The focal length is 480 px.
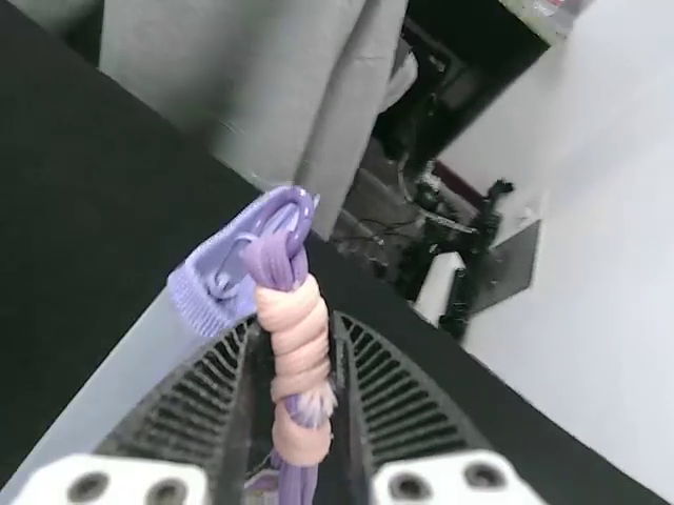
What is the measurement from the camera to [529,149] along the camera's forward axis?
1.43 metres

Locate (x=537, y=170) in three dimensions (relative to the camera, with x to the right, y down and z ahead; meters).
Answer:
(0.577, -0.214, 1.339)

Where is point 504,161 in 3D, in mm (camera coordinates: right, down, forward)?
(545, -270, 1501)

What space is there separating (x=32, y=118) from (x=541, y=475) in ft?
1.78

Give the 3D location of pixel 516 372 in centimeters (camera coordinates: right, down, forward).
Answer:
(35.1, 23.8, 90.7)

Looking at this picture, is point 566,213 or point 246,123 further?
point 566,213

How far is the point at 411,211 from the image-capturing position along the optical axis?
4.750ft

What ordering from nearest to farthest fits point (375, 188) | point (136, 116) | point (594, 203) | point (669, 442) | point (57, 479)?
1. point (57, 479)
2. point (136, 116)
3. point (669, 442)
4. point (594, 203)
5. point (375, 188)

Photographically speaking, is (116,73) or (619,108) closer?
(116,73)

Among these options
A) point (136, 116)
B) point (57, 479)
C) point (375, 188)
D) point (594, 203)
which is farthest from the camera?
point (375, 188)

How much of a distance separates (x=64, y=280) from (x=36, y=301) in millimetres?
23

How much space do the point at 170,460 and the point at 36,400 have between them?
29.0 centimetres

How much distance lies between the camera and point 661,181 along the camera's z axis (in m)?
0.90

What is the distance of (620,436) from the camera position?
66.0 cm

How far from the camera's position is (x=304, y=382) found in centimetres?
11.8

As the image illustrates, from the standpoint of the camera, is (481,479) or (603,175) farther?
(603,175)

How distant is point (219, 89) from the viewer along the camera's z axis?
0.55m

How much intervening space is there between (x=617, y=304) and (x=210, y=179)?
71.7cm

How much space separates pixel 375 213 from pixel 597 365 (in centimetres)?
74.6

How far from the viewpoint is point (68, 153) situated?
396mm

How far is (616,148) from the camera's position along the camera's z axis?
108.7cm

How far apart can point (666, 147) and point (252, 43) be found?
0.86 m

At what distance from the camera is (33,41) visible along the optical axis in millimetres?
429
